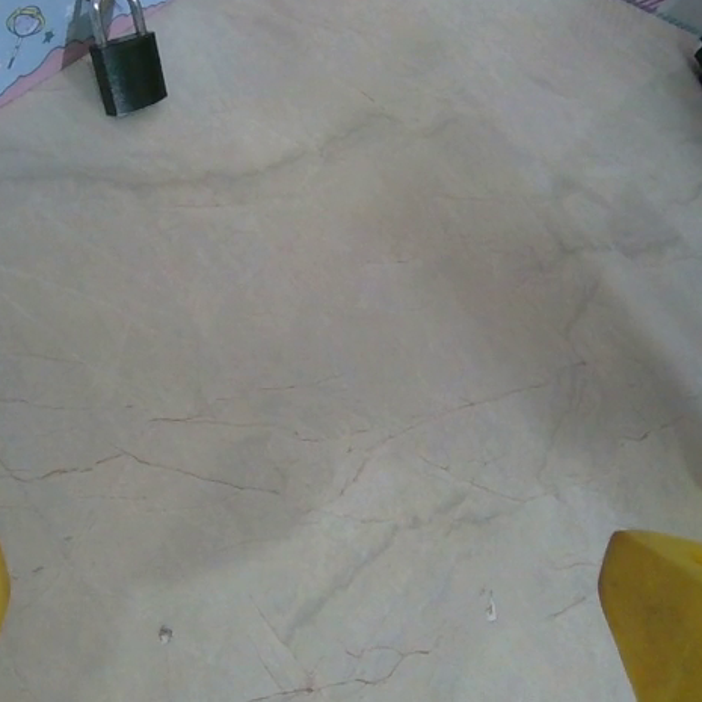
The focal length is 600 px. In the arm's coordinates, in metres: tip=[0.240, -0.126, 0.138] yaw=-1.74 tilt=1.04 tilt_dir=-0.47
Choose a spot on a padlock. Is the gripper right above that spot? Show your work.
Padlock: pixel (127, 61)
Where the gripper would land: (131, 621)
Gap right in the image ≈ -0.037 m
Gap up in the image ≈ 0.213 m
Image right, in the arm's axes = (cos(yaw), sin(yaw)) = (cos(-1.74), sin(-1.74)) = (-0.168, -0.986)
Image up, in the arm's axes = (-sin(yaw), cos(yaw)) = (0.986, -0.168)
Move = gap right × image right + gap up × image up = -0.037 × (-0.168, -0.986) + 0.213 × (0.986, -0.168) = (0.216, 0.001) m
Target = tip + move = (0.240, -0.126) + (0.216, 0.001) = (0.456, -0.125) m
Length of the move = √(0.216² + 0.001²) = 0.216 m
Lined up (within 0.02 m)? 0.216 ≥ 0.02, so no
